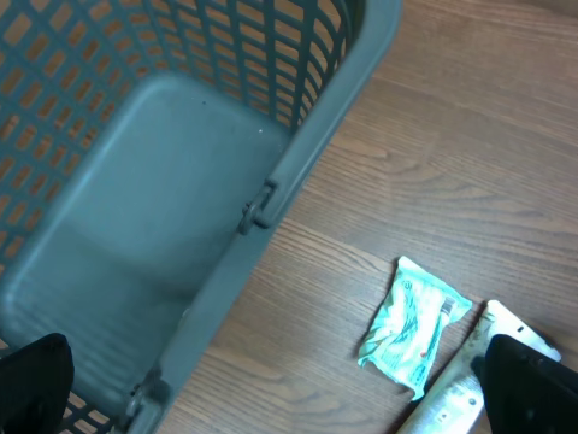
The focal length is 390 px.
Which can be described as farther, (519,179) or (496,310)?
(519,179)

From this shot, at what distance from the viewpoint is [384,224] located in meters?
0.46

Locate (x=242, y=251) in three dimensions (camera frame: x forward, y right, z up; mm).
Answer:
(179, -22, -16)

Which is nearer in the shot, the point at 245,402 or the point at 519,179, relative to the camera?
the point at 245,402

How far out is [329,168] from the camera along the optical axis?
0.47 metres

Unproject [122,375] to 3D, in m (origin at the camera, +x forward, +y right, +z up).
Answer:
(0.415, -0.182, -0.173)

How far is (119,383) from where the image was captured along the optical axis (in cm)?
41.3

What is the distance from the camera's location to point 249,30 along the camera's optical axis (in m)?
0.34

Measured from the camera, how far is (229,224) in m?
0.45

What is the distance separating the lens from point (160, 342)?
420 mm

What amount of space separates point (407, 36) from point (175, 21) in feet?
0.98

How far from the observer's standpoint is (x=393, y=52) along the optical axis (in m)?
0.50

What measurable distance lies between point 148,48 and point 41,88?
0.13 m

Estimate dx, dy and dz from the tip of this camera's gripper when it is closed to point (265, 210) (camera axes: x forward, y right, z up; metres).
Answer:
(0.083, -0.005, 0.037)

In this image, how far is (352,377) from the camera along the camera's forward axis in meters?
0.43

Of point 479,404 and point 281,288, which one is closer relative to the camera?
point 479,404

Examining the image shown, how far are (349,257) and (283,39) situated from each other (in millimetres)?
248

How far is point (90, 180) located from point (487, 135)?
0.48m

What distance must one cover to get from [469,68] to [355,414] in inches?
16.95

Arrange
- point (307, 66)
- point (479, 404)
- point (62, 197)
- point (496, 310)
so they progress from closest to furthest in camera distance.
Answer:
point (479, 404)
point (307, 66)
point (496, 310)
point (62, 197)

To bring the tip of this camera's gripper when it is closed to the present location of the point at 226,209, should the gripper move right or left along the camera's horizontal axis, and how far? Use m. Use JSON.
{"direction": "left", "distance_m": 0.067}

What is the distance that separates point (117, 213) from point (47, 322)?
0.475 feet

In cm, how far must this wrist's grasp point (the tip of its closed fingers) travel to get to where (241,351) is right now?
36.3

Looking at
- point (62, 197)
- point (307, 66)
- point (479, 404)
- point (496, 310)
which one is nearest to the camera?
point (479, 404)

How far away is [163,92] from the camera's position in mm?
476

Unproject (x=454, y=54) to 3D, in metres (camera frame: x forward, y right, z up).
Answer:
(0.500, 0.207, 0.204)

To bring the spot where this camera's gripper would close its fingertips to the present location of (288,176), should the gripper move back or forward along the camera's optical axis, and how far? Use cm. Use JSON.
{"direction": "forward", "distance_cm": 8.6}
